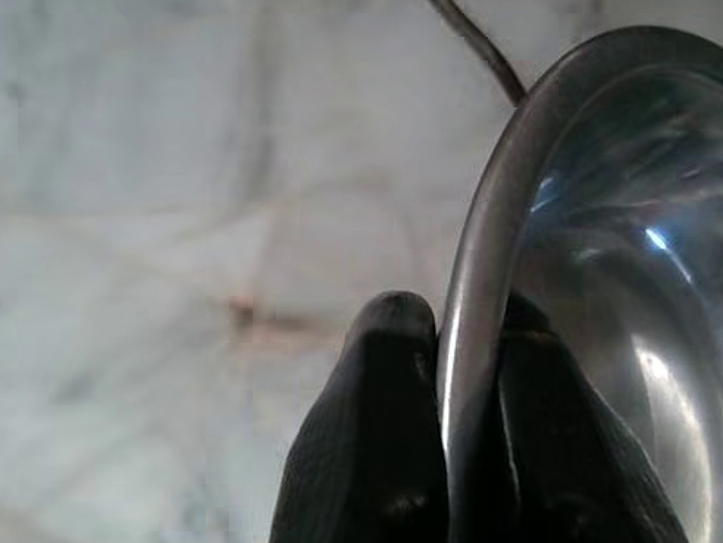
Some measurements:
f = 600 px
Which has the larger depth value, pixel [709, 355] or pixel [197, 451]?
(a) pixel [709, 355]
(b) pixel [197, 451]
Answer:
b
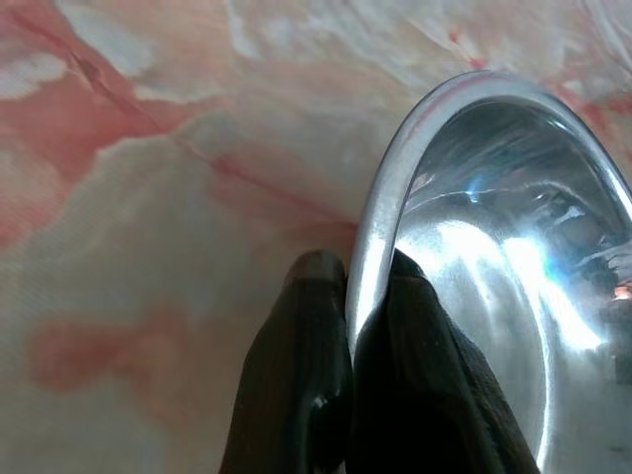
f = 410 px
Which has the larger depth value, pixel [413, 73] or the bowl at [494, 276]?
(a) pixel [413, 73]
(b) the bowl at [494, 276]
Answer:
a
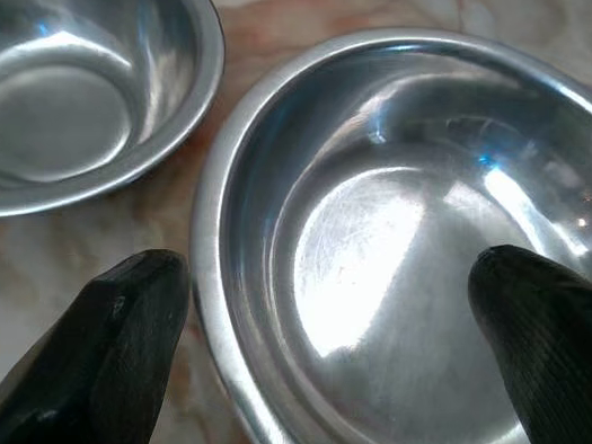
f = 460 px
Which has the larger depth value, the larger bowl at [408, 260] or pixel [306, 417]?
(a) pixel [306, 417]
(b) the larger bowl at [408, 260]
Answer:
b
